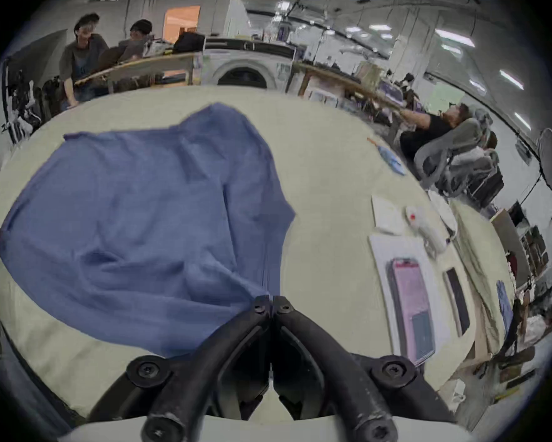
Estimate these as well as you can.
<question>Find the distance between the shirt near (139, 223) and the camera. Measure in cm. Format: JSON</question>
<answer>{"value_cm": 17.1}</answer>
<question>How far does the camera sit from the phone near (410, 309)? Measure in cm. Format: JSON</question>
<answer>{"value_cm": 18.0}</answer>
